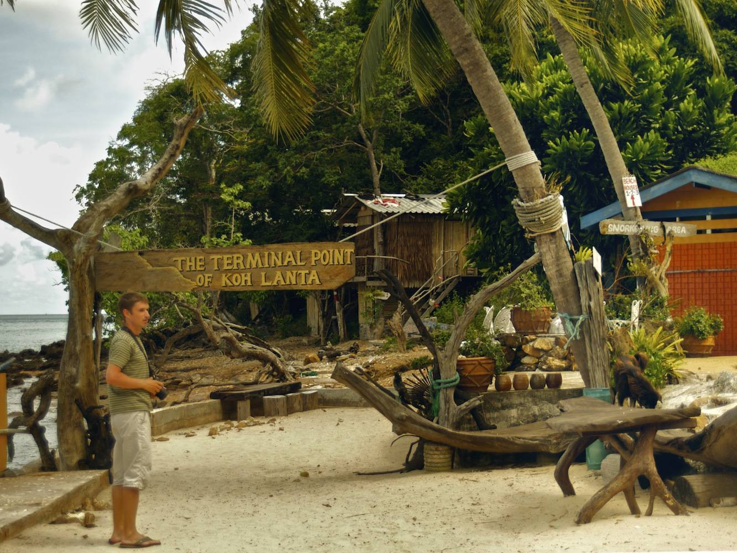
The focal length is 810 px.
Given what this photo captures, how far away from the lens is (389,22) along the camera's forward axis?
10670mm

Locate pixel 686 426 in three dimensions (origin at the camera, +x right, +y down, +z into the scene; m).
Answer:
(2.28, 1.08, 5.82)

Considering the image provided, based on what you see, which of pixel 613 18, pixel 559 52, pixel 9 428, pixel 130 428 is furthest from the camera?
pixel 559 52

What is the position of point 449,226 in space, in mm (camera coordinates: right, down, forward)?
(2504, -1552, 25158)

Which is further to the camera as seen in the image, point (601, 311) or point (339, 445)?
point (339, 445)

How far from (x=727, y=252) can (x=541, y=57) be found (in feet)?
34.3

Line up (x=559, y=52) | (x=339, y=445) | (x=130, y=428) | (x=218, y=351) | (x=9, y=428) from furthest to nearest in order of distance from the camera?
(x=218, y=351)
(x=559, y=52)
(x=339, y=445)
(x=9, y=428)
(x=130, y=428)

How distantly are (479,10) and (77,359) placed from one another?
7.26m

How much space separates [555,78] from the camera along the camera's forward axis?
19.5m

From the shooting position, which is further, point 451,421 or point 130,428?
point 451,421

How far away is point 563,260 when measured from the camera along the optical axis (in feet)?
27.1

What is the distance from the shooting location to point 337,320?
96.0 feet

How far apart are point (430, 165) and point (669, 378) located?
18.2 meters

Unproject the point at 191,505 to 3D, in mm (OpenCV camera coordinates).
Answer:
(-1624, 2099, 7459)

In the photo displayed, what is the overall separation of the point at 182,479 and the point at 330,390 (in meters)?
5.65

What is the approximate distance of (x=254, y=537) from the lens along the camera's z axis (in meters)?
6.19

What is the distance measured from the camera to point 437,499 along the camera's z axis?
727 cm

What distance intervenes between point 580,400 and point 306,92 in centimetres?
474

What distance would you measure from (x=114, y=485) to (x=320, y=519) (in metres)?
1.89

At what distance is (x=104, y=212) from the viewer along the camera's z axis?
8.31 m

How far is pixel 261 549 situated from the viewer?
19.1ft

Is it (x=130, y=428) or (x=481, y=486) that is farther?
(x=481, y=486)

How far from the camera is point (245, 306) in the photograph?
1366 inches
